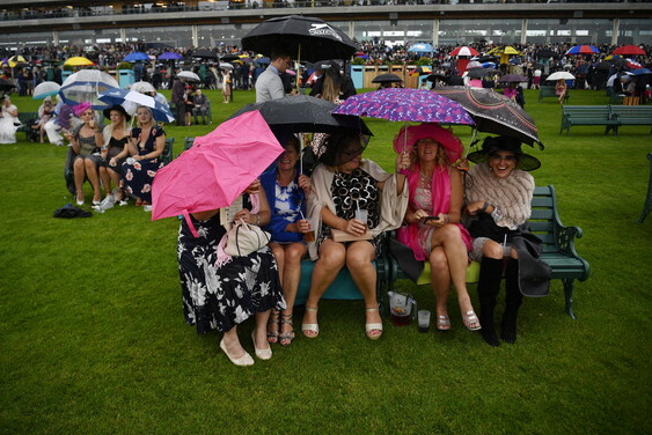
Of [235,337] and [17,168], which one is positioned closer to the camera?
[235,337]

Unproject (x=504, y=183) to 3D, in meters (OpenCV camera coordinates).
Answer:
(1.49, -0.29, 4.05)

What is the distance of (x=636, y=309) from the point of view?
4.22m

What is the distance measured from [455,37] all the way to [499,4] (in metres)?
5.56

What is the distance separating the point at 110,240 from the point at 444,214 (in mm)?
4181

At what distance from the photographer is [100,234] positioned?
20.2ft

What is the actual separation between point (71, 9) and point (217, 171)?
67.4 metres

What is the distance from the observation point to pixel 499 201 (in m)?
4.04

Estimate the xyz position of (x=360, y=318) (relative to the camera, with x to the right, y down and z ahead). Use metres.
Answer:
(0.29, 0.86, 4.11)

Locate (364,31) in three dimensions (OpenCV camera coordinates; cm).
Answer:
(417, -2035, 5257)

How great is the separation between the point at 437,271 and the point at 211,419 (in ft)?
6.48

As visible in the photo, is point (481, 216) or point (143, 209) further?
point (143, 209)

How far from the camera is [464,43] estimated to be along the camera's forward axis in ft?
164

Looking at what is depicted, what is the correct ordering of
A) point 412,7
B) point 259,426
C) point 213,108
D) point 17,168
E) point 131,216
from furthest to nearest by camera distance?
point 412,7, point 213,108, point 17,168, point 131,216, point 259,426

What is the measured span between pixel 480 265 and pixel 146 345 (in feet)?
8.86

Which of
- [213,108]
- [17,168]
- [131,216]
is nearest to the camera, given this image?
[131,216]

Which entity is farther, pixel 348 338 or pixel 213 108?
pixel 213 108

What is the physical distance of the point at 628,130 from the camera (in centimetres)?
1428

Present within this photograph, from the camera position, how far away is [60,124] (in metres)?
11.8

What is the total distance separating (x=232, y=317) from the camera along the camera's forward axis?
3385mm

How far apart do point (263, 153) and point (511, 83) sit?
1826cm

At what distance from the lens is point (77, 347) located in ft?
12.0

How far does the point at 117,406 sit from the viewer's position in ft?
9.93
